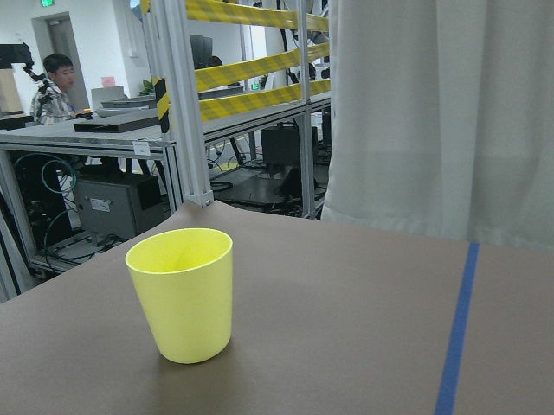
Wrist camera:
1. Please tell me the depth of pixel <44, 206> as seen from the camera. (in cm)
228 centimeters
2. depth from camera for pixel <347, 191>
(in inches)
45 inches
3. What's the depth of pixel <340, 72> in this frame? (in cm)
104 centimeters
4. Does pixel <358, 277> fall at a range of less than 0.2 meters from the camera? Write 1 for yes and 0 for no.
0
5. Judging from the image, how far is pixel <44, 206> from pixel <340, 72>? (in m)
1.96 meters
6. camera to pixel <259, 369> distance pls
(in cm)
30 centimeters
